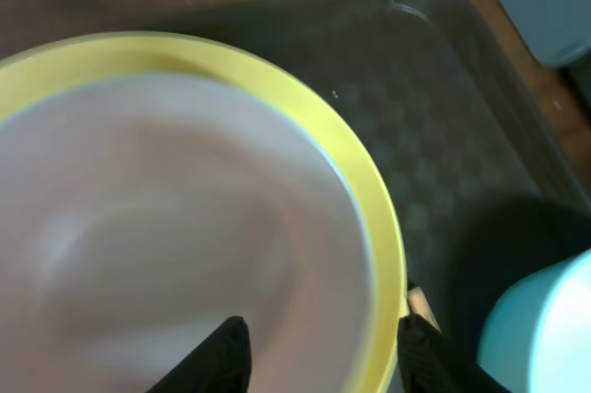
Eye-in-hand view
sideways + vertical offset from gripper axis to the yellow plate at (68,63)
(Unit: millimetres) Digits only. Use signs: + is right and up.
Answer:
[-93, 56]
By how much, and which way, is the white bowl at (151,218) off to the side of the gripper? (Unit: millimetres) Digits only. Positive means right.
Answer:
-68
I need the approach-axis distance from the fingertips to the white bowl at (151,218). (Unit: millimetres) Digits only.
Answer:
65
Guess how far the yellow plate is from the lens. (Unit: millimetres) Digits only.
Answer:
140
